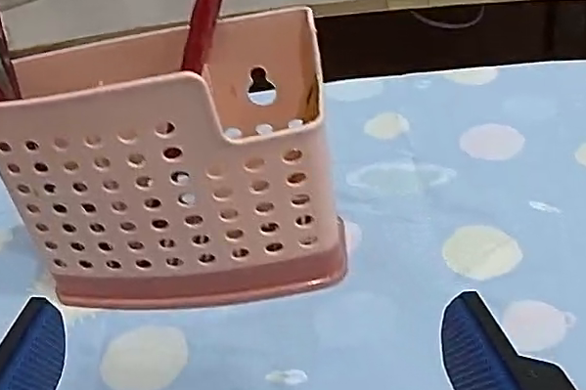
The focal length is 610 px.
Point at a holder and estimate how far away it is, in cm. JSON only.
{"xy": [167, 180], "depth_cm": 30.2}
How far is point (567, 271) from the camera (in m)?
0.304
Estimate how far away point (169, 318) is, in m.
0.341
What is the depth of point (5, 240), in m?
0.430
